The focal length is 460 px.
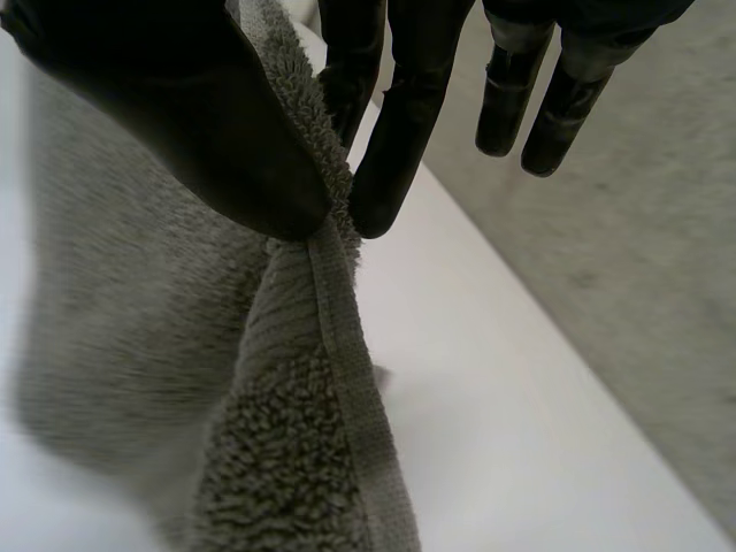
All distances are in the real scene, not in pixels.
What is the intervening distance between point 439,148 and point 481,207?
129 mm

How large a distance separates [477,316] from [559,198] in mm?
214

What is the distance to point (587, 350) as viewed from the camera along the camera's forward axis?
23.78 inches

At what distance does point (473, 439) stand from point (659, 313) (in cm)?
29.7

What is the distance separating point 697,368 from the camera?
51.8 centimetres

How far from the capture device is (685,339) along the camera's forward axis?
52.5cm

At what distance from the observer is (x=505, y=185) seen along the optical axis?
2.221ft

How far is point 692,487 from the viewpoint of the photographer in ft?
1.726

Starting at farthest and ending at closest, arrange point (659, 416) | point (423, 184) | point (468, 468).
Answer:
point (423, 184) → point (659, 416) → point (468, 468)

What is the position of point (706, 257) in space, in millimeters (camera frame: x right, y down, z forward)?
(387, -17, 506)

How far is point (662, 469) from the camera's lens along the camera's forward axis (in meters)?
0.533

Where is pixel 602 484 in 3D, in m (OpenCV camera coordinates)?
(0.249, 0.222, 0.470)

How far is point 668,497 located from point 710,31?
1.705 feet

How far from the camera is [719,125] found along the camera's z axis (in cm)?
49.2

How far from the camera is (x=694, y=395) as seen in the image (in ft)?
1.712

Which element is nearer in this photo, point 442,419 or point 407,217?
point 442,419
